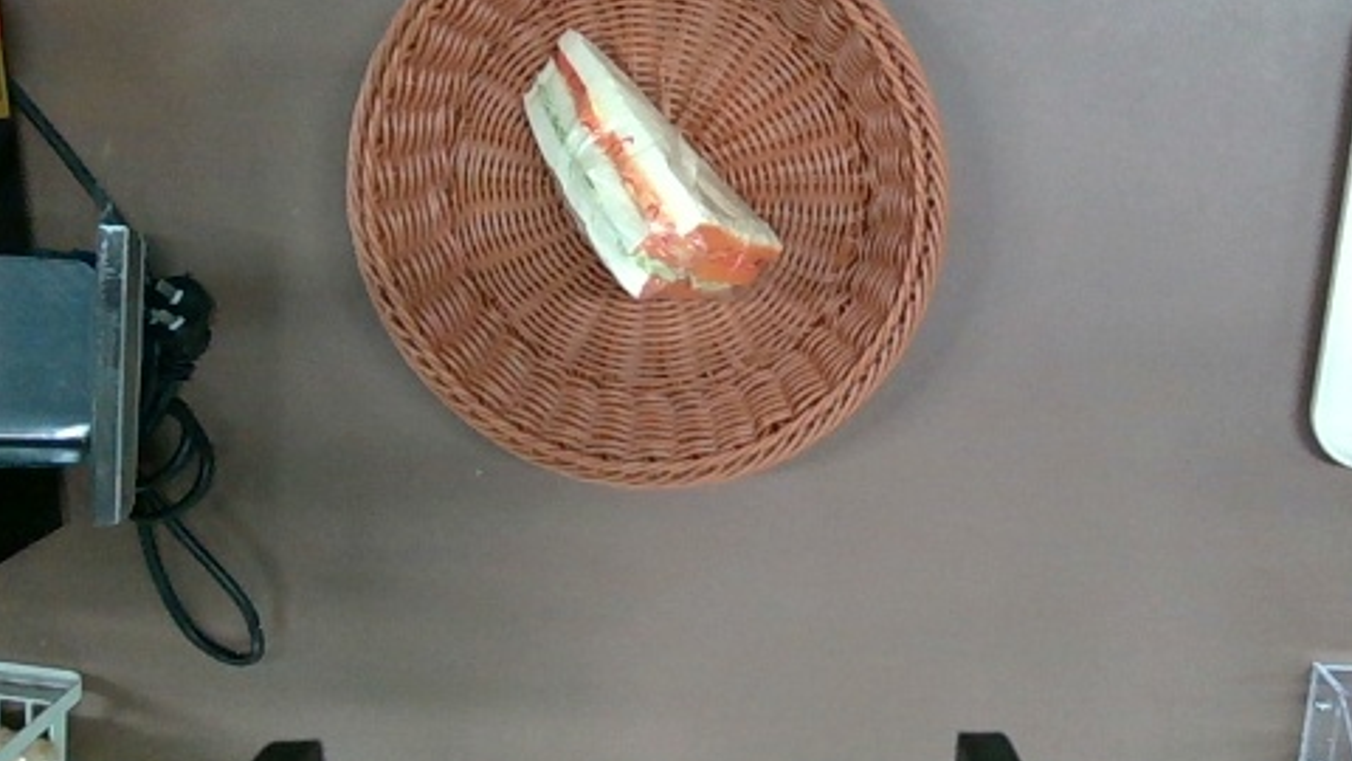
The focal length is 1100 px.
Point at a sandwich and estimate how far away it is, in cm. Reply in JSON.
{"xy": [640, 173], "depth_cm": 47.8}
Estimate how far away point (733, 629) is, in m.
0.640
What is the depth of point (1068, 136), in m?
0.580
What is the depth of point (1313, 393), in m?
0.605
